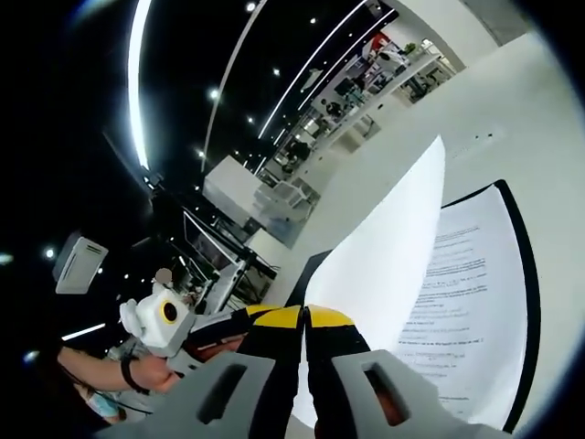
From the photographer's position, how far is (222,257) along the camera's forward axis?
61.7 cm

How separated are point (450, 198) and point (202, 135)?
4.160 meters

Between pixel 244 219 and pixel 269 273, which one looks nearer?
pixel 269 273

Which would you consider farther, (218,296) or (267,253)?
(267,253)

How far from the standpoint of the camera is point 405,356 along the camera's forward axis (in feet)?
0.460

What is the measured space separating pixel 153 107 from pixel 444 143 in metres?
3.224

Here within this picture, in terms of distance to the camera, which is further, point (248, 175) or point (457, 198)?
point (248, 175)

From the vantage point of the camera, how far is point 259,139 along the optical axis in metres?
5.074

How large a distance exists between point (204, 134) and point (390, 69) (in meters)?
4.229

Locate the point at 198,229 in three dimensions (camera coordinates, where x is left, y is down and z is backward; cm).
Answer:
(32.4, 1.7, -56.0)

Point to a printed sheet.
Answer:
(466, 284)

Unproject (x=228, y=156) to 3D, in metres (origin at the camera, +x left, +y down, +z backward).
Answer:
(1.924, -1.814, -4.778)

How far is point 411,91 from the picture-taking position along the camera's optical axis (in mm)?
2807

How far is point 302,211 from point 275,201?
2.001 ft

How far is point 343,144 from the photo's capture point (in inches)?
105.55

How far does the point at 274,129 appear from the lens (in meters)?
5.079

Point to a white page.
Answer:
(384, 248)

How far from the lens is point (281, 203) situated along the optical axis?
3782 mm

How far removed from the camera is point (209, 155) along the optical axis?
4158mm
